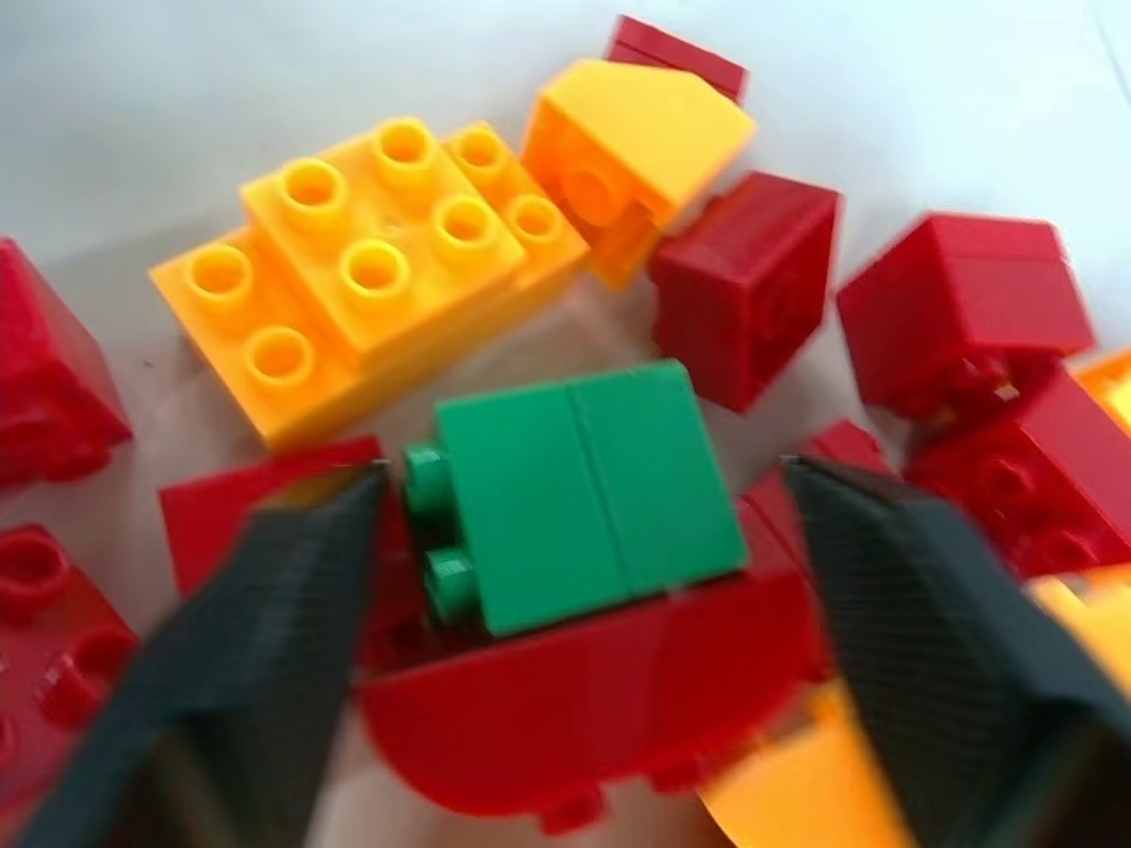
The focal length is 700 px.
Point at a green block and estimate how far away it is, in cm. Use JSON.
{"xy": [576, 492], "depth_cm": 9.6}
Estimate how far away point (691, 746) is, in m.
0.090
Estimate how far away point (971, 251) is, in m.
0.126
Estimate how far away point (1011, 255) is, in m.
0.127
